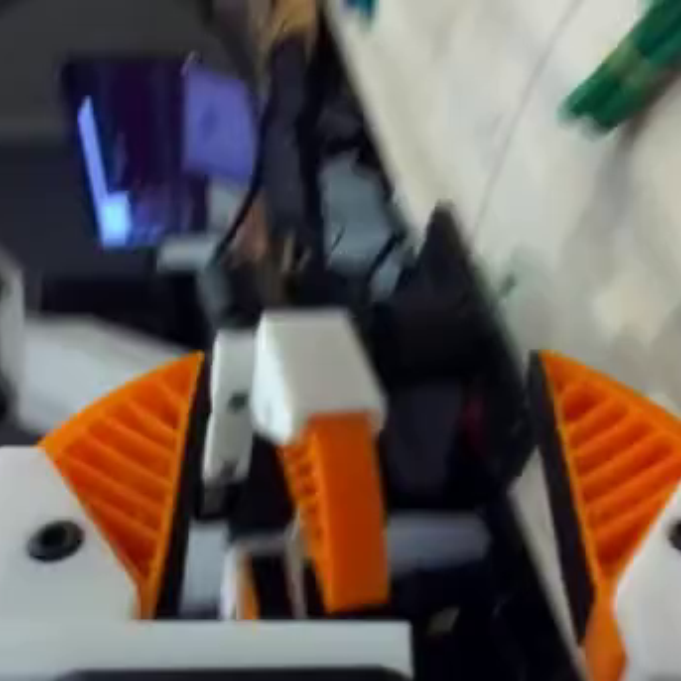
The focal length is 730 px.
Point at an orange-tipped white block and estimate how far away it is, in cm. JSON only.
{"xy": [306, 378], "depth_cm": 23.7}
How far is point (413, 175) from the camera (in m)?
0.609
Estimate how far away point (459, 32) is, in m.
0.496
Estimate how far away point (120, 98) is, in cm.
197.0
